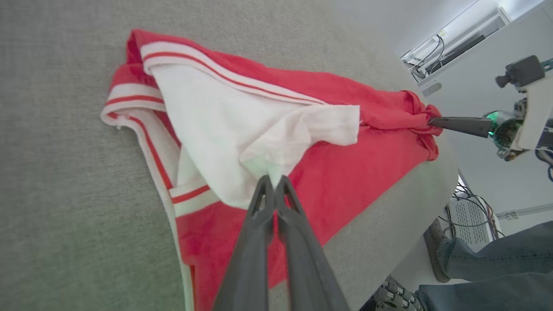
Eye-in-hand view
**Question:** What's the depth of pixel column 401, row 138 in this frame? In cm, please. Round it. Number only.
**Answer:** 32

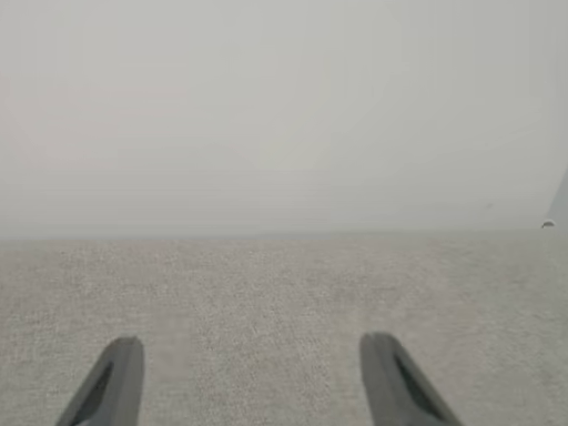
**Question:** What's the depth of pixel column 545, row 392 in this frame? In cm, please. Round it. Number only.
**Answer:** 27

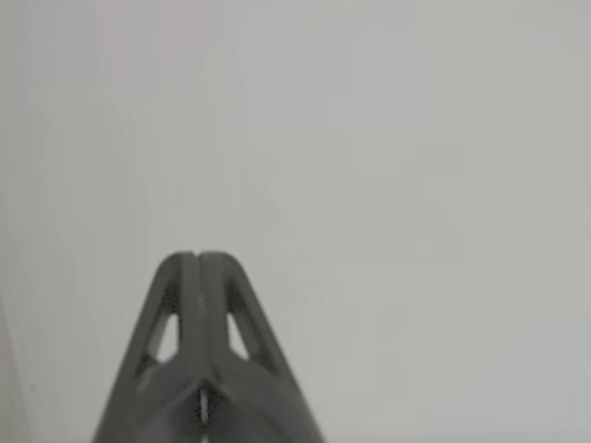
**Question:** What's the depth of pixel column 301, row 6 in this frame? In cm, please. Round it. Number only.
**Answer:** 52

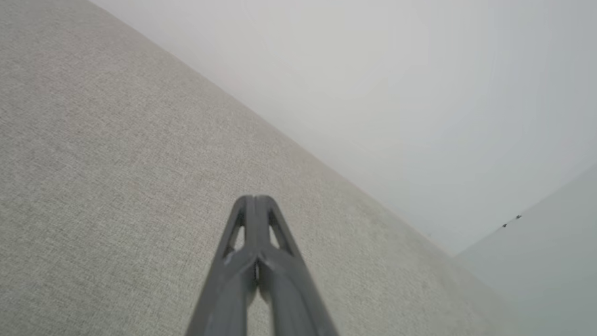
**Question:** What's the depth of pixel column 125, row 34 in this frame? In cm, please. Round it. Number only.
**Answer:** 41

